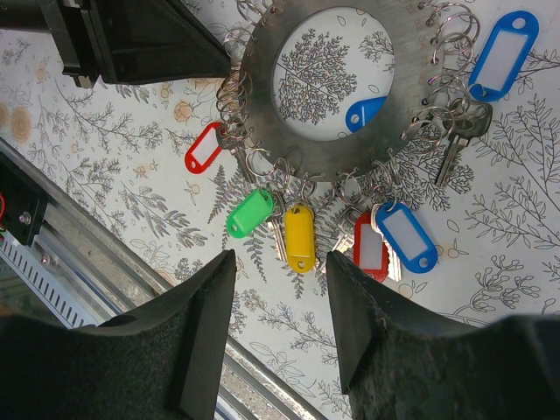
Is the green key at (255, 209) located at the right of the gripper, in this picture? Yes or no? no
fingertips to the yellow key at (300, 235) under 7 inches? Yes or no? yes
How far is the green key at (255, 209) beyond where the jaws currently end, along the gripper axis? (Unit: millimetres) Looks like 87 millimetres.
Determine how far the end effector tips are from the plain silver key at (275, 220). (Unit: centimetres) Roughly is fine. My estimate: 11 centimetres.
